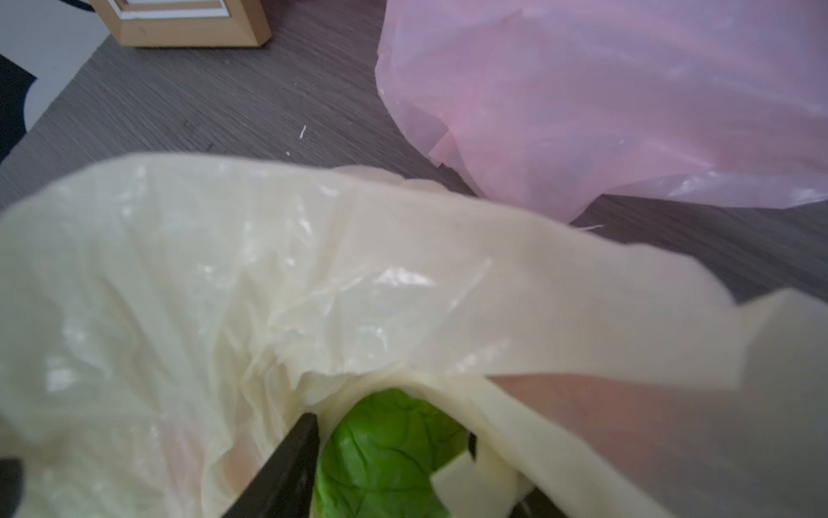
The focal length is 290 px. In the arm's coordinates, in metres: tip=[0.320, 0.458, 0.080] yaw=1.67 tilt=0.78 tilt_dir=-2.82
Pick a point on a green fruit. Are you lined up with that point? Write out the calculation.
Green fruit: pixel (381, 471)
Where the gripper would land if lowered straight down: (404, 426)
Offset right in the image ≈ -0.005 m
Offset up in the image ≈ -0.010 m
Image right, in the arm's axes = (cos(yaw), sin(yaw)) = (cos(1.67), sin(1.67)) = (-0.099, 0.995)
Image up, in the arm's axes = (-sin(yaw), cos(yaw)) = (-0.995, -0.099)
Move = offset right × image right + offset up × image up = -0.005 × (-0.099, 0.995) + (-0.010) × (-0.995, -0.099) = (0.010, -0.004) m
Goal = tip + move = (0.320, 0.458) + (0.010, -0.004) = (0.330, 0.454) m
Distance to move = √(0.010² + (-0.004)²) = 0.011 m
Lined up (within 0.02 m)? 0.011 < 0.02, so yes
